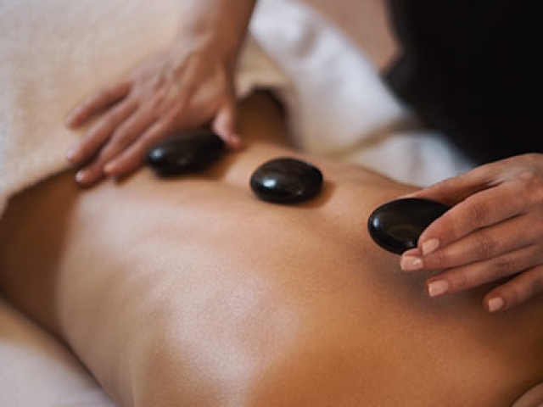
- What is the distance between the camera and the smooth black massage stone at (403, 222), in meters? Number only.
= 0.78
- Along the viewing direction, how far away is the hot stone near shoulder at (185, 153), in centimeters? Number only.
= 97
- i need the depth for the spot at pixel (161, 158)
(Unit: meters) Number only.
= 0.97
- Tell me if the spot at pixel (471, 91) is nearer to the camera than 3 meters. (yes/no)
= yes
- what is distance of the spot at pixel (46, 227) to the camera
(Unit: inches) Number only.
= 39
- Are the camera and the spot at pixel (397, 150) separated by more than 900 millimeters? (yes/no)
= yes
